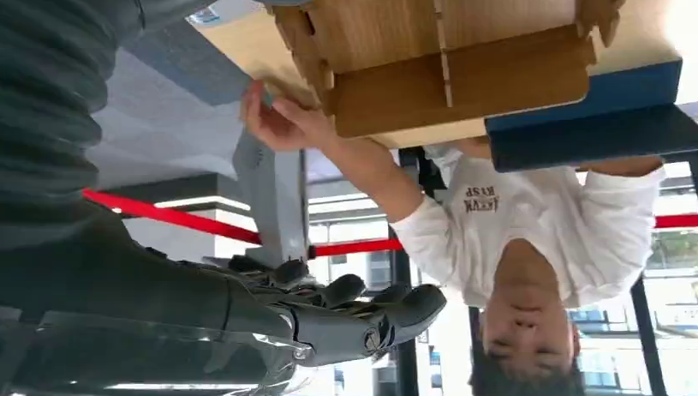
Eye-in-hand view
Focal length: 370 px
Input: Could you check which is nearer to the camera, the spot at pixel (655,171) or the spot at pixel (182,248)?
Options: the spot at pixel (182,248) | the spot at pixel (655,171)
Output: the spot at pixel (655,171)
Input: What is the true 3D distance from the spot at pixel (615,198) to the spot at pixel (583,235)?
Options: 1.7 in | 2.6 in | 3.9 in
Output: 3.9 in
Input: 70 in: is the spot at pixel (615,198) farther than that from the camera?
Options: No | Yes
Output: No
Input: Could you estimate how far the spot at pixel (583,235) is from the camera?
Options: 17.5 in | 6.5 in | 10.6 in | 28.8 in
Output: 28.8 in
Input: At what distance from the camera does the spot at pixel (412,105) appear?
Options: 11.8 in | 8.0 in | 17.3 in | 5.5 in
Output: 11.8 in
